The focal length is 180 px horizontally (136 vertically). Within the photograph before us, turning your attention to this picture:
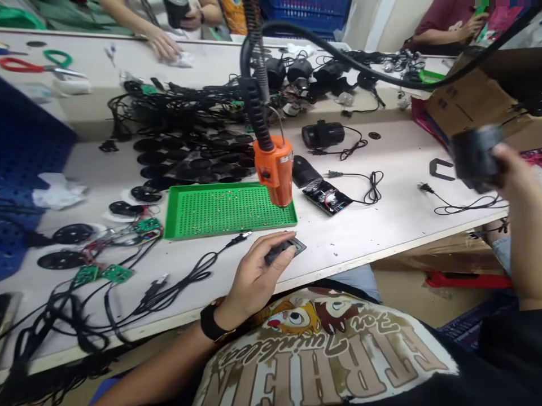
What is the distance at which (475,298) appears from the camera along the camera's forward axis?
2.520 ft

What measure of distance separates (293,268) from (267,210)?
0.17 m

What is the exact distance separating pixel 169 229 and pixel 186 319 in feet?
0.71

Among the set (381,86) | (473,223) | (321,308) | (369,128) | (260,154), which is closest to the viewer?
(260,154)

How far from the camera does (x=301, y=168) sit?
459 millimetres

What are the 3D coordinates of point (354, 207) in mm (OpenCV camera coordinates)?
(213, 16, 432)

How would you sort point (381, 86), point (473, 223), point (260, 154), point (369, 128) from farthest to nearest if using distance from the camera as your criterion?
point (381, 86) → point (369, 128) → point (473, 223) → point (260, 154)

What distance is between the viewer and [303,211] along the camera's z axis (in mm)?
436

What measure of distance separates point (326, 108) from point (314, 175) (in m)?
0.41

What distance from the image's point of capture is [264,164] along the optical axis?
0.569 ft

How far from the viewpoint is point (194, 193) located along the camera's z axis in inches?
19.14

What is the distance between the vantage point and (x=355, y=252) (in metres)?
0.37

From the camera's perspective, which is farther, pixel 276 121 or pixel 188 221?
pixel 276 121

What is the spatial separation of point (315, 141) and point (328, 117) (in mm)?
241

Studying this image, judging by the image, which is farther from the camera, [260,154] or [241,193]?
[241,193]

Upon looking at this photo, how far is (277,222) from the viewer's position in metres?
0.42

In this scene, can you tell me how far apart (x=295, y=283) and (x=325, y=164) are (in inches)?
15.72

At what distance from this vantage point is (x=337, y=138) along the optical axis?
0.48m

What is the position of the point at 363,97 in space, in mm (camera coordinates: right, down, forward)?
(356, -554, 650)

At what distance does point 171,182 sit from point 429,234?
65.6 cm

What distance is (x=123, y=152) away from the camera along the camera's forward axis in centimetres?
56.0

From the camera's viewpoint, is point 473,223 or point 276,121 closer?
point 473,223

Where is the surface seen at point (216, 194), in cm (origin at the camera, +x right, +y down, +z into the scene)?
(-11.5, -2.6, 47.8)
